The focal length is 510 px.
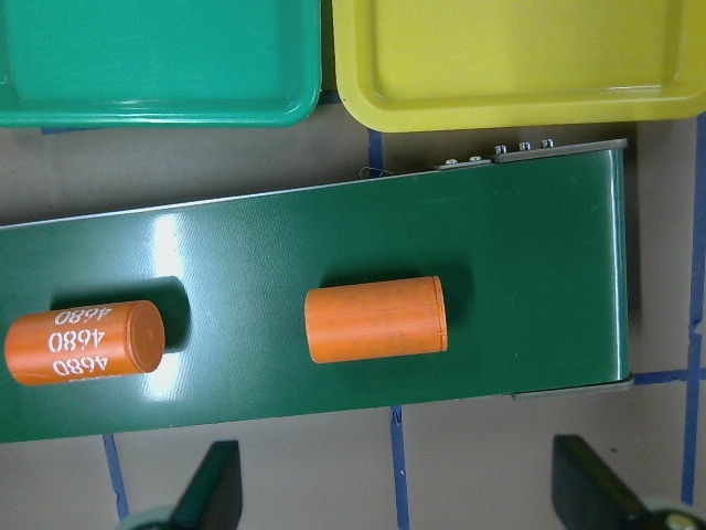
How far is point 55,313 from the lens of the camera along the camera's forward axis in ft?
1.053

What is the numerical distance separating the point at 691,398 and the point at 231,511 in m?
0.410

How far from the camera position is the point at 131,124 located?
1.169 ft

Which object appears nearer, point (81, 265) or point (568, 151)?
point (568, 151)

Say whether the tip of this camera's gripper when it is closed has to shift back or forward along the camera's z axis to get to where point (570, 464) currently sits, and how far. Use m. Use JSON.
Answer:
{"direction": "back", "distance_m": 0.027}

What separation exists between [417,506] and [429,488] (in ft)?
0.065

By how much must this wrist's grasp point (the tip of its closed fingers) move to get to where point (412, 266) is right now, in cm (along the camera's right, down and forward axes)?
(2.3, -5.7, 16.7)

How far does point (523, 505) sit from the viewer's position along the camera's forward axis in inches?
17.02

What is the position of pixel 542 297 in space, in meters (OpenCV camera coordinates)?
(0.116, 0.023, 0.325)

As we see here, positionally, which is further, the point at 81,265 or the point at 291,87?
the point at 291,87

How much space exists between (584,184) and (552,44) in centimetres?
11.6

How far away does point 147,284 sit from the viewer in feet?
1.103

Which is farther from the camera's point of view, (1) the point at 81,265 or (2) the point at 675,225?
(2) the point at 675,225

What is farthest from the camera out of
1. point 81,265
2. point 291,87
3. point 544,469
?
point 544,469

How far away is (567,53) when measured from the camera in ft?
1.181

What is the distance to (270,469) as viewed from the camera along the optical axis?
0.434 meters

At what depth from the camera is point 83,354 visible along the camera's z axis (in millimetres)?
307

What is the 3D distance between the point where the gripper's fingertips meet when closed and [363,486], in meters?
0.304

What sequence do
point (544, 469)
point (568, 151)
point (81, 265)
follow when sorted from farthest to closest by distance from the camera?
point (544, 469) > point (81, 265) > point (568, 151)

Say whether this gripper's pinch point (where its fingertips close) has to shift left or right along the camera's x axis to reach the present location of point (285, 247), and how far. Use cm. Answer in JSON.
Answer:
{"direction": "left", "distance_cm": 5.8}

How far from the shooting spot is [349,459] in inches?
16.90

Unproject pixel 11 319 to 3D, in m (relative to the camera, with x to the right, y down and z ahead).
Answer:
(-0.236, 0.039, 0.345)

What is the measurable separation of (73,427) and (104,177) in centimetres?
18.4

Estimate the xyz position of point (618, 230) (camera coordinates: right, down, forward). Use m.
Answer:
(0.161, -0.020, 0.316)

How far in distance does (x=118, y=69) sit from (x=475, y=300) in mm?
305

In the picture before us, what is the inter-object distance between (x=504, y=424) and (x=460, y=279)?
16.2 centimetres

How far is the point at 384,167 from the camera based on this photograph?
0.381m
